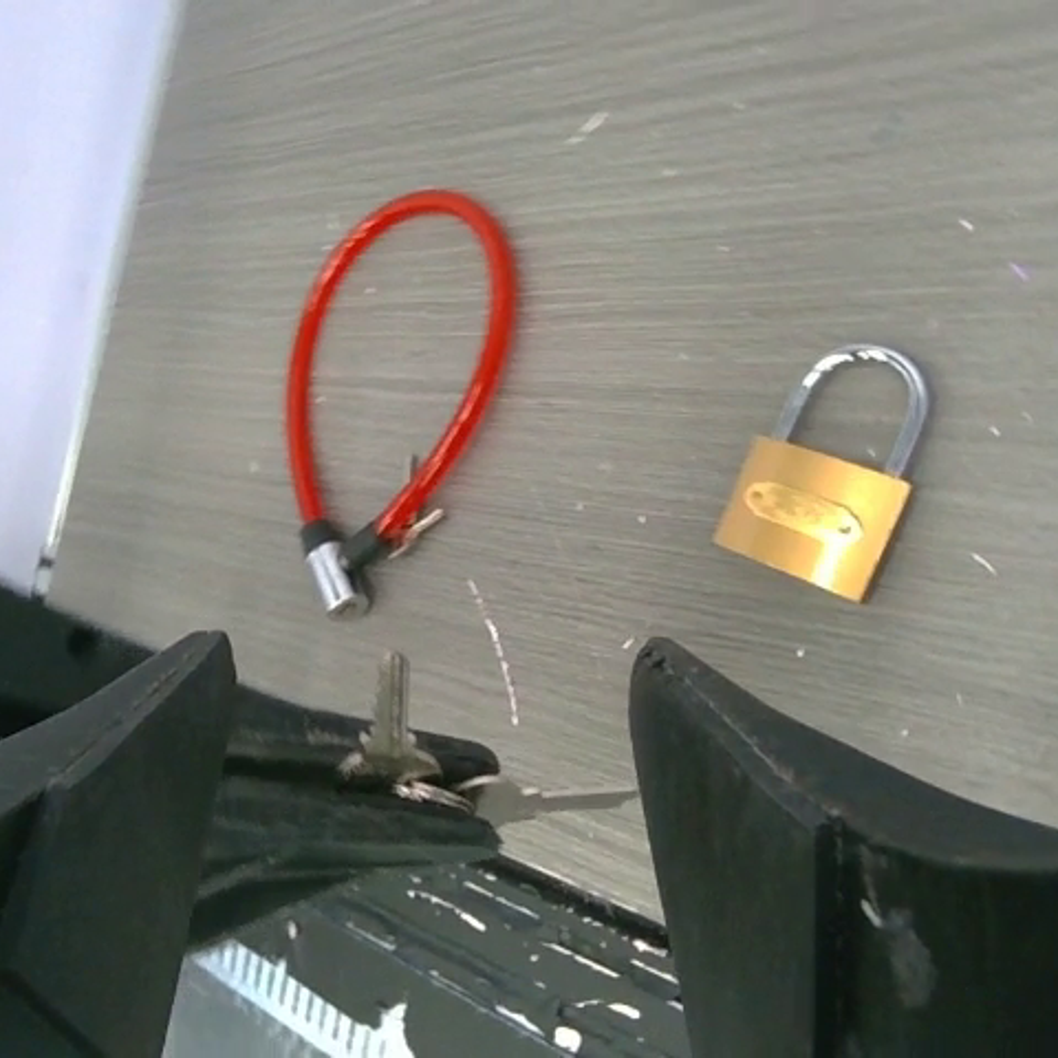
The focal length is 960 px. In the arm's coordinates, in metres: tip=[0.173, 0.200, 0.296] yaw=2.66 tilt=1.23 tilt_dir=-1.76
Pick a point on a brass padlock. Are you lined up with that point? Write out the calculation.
Brass padlock: at (814, 508)
Going straight down, the gripper lands at: (896, 728)
Offset right in the image ≈ -0.016 m
Offset up in the image ≈ 0.087 m
Image right, in the arm's axes = (cos(yaw), sin(yaw)) = (cos(2.66), sin(2.66)) = (-0.886, 0.463)
Image up, in the arm's axes = (-sin(yaw), cos(yaw)) = (-0.463, -0.886)
Move = offset right · image right + offset up · image up = -0.016 · (-0.886, 0.463) + 0.087 · (-0.463, -0.886) = (-0.026, -0.084) m
New position = tip + move = (0.173, 0.200) + (-0.026, -0.084) = (0.147, 0.116) m
Length of the move = √((-0.026)² + (-0.084)²) = 0.088 m
Lined up (within 0.02 m)? 0.088 ≥ 0.02, so no
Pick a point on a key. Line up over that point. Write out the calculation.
Key: at (510, 803)
Going straight down, the gripper lands at: (896, 728)
Offset right in the image ≈ -0.014 m
Offset up in the image ≈ -0.023 m
Image right, in the arm's axes = (cos(yaw), sin(yaw)) = (cos(2.66), sin(2.66)) = (-0.886, 0.463)
Image up, in the arm's axes = (-sin(yaw), cos(yaw)) = (-0.463, -0.886)
Move = offset right · image right + offset up · image up = -0.014 · (-0.886, 0.463) + (-0.023) · (-0.463, -0.886) = (0.023, 0.014) m
New position = tip + move = (0.173, 0.200) + (0.023, 0.014) = (0.196, 0.214) m
Length of the move = √(0.023² + 0.014²) = 0.027 m
Already lined up (within 0.02 m)? 0.027 ≥ 0.02, so no
